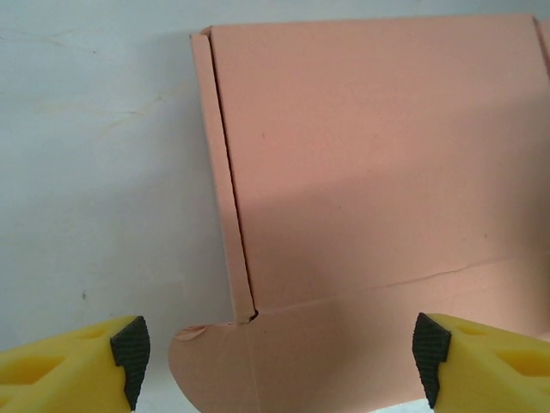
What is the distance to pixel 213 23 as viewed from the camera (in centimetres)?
16.5

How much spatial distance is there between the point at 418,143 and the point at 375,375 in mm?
81

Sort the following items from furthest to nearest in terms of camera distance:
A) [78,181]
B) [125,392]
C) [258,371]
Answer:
[78,181] → [258,371] → [125,392]

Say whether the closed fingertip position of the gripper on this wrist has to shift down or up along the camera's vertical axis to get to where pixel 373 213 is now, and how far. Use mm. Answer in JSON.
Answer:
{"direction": "up", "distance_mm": 32}

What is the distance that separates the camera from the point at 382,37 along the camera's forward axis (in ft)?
0.415

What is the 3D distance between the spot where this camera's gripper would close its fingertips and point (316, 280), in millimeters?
23

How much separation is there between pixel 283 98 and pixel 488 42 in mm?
85

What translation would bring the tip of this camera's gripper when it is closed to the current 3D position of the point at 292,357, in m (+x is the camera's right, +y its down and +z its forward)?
(0.004, 0.013, 0.013)

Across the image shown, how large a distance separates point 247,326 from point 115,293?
2.63 inches

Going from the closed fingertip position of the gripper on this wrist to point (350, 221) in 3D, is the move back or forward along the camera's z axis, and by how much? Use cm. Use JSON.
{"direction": "forward", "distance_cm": 2.2}

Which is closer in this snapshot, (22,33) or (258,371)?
(258,371)

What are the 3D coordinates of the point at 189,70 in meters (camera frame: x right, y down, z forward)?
(-0.041, -0.064, 0.160)

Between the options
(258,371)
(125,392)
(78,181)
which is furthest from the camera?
(78,181)

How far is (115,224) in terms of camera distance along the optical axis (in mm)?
144

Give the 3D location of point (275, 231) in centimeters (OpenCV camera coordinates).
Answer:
(0.0, 0.9, 11.2)

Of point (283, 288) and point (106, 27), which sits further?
point (106, 27)

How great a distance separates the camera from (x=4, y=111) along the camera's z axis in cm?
14.3

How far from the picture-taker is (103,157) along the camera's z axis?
147 millimetres

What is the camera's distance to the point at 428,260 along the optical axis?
117 mm

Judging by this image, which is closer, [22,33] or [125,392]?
[125,392]

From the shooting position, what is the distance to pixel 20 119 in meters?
0.144

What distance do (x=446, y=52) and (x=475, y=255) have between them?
0.077m

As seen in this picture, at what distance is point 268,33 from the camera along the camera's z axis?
0.400 ft

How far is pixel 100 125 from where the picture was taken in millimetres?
149

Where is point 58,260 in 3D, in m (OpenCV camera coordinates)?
(-0.090, 0.022, 0.138)

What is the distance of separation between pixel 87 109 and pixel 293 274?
0.118 meters

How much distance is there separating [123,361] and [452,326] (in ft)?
0.261
